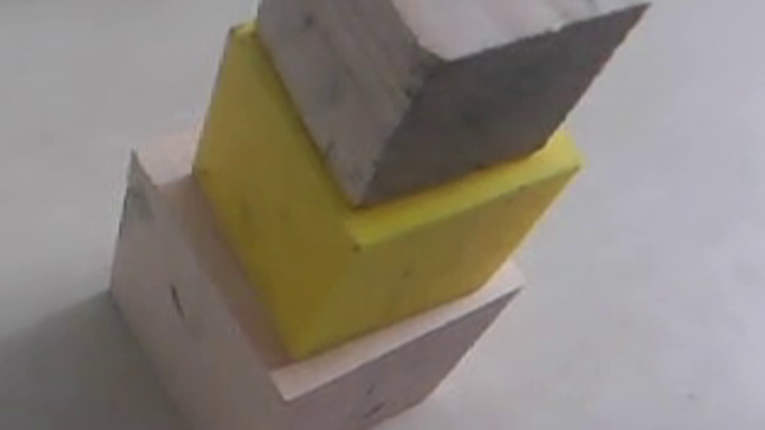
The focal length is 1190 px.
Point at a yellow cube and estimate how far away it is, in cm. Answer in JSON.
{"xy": [338, 270], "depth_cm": 25.7}
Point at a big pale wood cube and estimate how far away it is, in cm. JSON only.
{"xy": [445, 6], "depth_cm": 21.2}
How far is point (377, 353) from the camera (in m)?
0.304
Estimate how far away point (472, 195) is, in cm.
25.6
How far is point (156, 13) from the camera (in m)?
0.443
